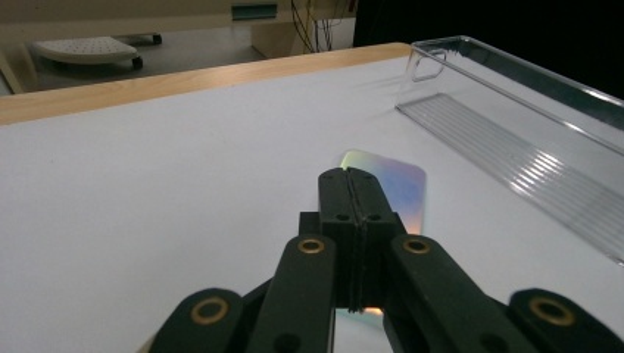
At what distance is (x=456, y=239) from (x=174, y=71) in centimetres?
174.4

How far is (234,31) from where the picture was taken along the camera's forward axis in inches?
86.27

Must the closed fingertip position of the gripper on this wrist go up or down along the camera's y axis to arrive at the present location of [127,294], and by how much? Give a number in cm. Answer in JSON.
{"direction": "down", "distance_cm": 5.9}

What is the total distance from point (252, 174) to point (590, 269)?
0.846 ft

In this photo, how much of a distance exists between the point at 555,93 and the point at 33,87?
1.675m

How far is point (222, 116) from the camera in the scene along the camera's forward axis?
31.5 cm

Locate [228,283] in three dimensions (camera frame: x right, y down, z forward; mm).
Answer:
(-48, 63, 186)

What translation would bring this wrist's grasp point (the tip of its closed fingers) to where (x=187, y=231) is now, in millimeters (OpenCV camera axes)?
(-92, 30, 97)

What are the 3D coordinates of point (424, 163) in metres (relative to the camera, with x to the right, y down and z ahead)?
(0.106, -0.011, 0.296)

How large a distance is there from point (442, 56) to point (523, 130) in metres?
0.114

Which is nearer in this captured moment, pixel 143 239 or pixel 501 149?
pixel 143 239

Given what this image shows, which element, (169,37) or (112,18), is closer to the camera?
(112,18)

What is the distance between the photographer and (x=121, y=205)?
0.718 feet

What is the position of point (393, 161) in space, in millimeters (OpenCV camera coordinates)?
(76, -14, 294)

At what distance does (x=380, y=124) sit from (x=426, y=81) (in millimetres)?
70

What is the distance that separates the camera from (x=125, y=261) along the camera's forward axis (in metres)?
0.188

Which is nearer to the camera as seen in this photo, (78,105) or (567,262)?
(567,262)

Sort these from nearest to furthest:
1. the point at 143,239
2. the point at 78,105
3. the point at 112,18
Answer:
the point at 143,239 → the point at 78,105 → the point at 112,18

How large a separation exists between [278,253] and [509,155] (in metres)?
0.264

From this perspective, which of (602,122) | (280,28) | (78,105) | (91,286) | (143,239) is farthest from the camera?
(280,28)

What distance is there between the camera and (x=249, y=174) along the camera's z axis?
0.258 meters

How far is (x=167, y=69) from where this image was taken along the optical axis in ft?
5.429

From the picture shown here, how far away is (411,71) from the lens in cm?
34.2

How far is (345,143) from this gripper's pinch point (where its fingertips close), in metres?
0.198

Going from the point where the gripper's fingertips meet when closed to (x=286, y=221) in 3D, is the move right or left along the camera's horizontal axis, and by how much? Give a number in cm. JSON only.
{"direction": "left", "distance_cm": 2.8}

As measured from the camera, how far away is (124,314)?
166 mm

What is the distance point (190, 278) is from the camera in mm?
185
